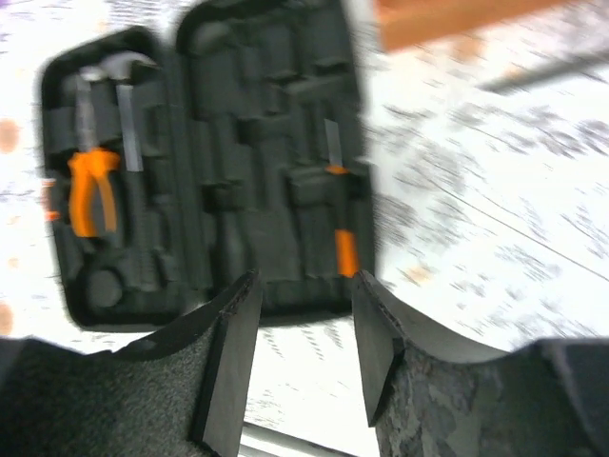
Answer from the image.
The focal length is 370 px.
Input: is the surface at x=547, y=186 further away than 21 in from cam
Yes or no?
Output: no
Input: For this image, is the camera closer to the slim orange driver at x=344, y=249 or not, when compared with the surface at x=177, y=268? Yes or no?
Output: yes
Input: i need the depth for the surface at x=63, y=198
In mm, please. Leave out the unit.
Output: 338
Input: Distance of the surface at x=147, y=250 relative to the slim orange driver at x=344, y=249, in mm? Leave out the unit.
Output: 176
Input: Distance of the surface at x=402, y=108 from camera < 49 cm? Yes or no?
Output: yes
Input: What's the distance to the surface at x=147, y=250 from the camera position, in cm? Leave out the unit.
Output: 32.2
